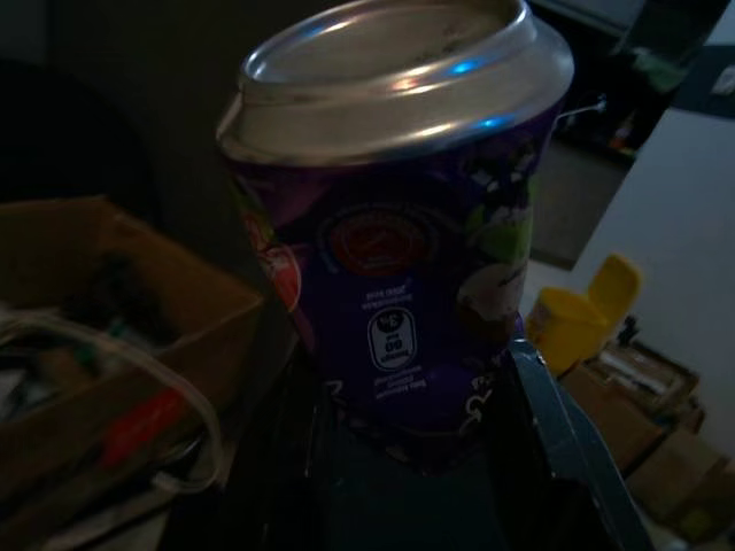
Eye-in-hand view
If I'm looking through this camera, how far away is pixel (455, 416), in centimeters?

It's roughly 7.8 centimeters from the lens.

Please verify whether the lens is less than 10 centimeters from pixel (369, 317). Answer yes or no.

yes

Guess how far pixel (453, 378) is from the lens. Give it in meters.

Depth: 0.073 meters.

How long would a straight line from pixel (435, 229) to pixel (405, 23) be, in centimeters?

Best guess: 3.7 centimeters.

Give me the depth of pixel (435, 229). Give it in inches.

2.4 inches from the camera.

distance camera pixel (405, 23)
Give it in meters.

0.075 meters.

